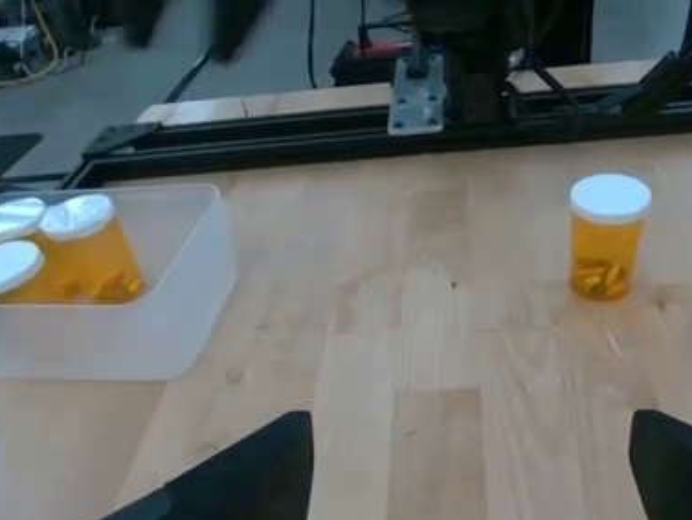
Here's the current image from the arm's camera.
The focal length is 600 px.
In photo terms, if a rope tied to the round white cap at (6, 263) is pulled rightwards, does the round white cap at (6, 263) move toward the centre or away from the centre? Toward the centre.
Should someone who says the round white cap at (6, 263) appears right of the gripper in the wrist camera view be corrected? Yes.
